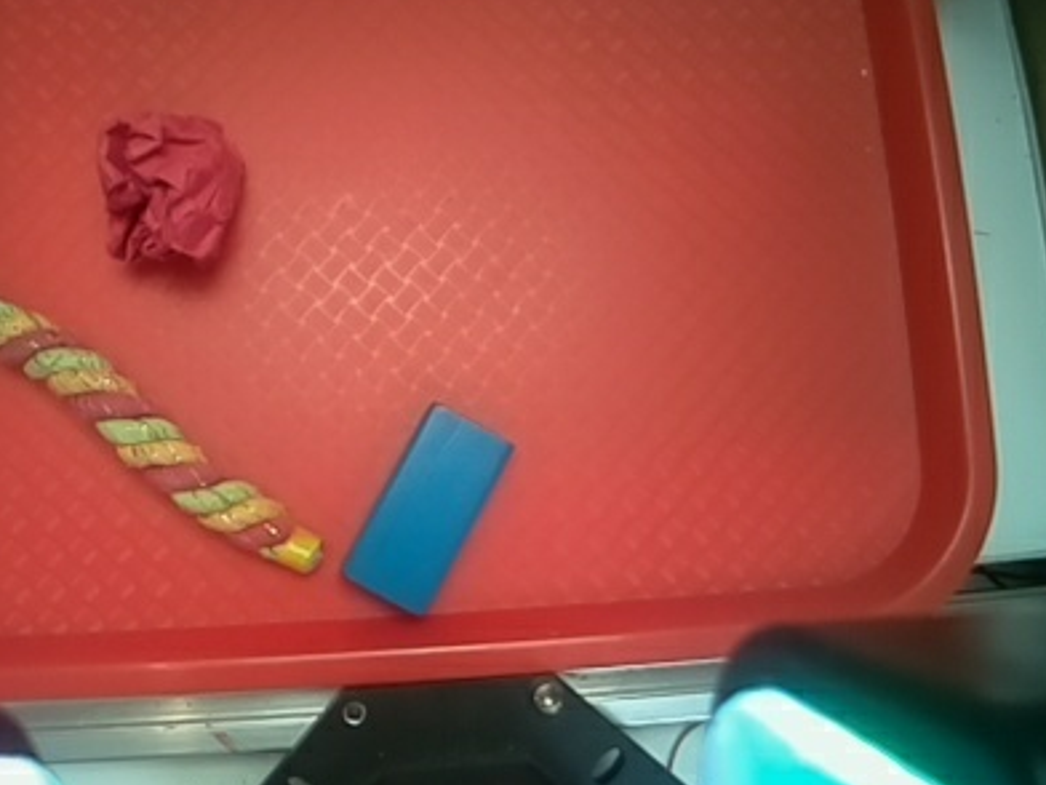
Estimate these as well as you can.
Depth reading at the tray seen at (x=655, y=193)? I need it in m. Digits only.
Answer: 0.294
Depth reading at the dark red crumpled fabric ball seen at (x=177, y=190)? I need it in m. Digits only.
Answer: 0.248
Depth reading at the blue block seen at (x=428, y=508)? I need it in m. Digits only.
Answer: 0.270
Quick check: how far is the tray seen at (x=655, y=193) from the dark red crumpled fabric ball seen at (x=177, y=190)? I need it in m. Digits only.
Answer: 0.157
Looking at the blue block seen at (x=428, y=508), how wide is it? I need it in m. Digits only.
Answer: 0.030
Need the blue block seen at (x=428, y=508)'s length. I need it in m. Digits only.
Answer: 0.061
